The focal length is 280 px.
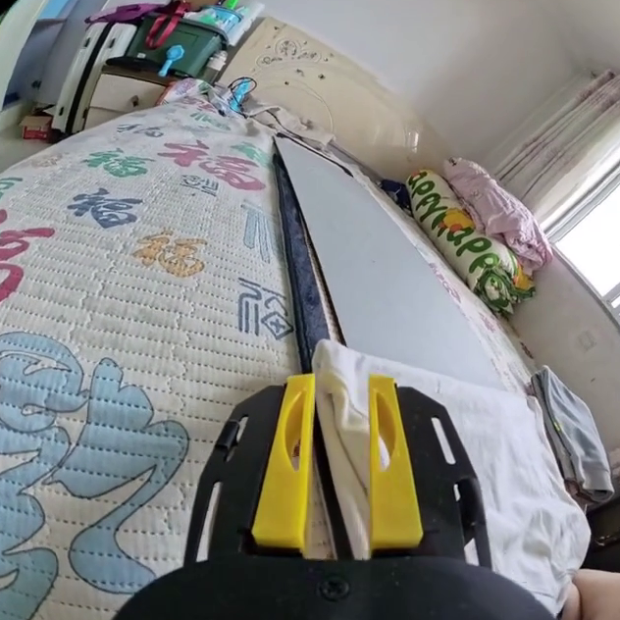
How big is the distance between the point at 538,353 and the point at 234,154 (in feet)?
6.852

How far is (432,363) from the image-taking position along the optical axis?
0.399 m

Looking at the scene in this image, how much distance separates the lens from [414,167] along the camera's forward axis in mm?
2308

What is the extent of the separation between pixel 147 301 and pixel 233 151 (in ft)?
2.224

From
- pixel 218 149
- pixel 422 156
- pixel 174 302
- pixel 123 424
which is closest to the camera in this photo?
pixel 123 424

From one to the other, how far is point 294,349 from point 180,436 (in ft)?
0.502

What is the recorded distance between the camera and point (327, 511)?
17.9cm

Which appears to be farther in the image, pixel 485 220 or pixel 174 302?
pixel 485 220

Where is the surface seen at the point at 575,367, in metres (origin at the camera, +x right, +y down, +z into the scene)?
(1.734, 0.274, 1.254)

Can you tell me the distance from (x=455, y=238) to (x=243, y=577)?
187.9 centimetres

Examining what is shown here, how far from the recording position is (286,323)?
12.64 inches

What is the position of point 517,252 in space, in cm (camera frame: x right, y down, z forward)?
(131.5, -44.4, 148.4)

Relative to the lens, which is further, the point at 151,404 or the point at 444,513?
the point at 151,404

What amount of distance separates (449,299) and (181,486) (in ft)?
2.503

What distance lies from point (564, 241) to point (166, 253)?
9.402ft

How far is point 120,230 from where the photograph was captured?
0.933 feet

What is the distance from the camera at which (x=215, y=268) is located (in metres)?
0.319

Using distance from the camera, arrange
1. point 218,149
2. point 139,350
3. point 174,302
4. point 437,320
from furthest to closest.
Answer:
point 218,149
point 437,320
point 174,302
point 139,350

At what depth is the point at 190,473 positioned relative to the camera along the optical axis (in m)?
0.158

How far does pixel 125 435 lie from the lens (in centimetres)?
15.2

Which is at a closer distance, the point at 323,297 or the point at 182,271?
the point at 182,271

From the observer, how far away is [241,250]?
1.220 ft

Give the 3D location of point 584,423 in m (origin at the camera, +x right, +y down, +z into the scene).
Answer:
(1.038, 0.367, 0.648)
